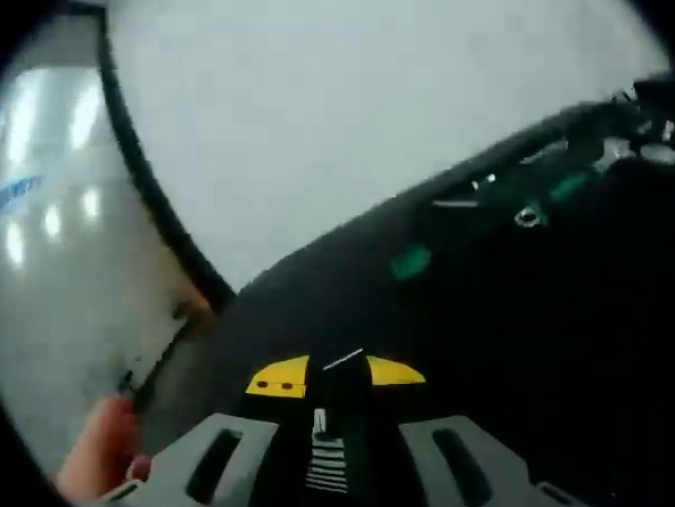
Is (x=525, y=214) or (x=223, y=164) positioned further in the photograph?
(x=223, y=164)

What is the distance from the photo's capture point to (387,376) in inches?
3.33

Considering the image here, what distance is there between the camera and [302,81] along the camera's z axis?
0.411 meters

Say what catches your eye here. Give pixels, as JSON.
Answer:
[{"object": "toolbox", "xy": [579, 172]}, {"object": "white-striped label", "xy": [329, 463]}]

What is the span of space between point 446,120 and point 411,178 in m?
0.159

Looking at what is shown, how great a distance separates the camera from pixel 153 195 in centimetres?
50.2

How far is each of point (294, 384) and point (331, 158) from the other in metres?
0.466

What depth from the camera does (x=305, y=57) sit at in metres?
0.387

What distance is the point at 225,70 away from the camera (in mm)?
395

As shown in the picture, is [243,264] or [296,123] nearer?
[296,123]

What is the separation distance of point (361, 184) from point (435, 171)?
0.545ft

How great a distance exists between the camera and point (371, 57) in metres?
0.381

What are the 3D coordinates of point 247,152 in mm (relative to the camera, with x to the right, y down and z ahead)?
(-200, -223, 476)

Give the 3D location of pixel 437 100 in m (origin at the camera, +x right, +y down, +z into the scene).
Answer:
(0.211, -0.327, 0.410)

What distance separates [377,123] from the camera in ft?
1.453

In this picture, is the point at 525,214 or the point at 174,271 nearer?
the point at 525,214

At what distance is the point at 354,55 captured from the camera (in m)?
0.381

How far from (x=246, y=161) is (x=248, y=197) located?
0.276 feet
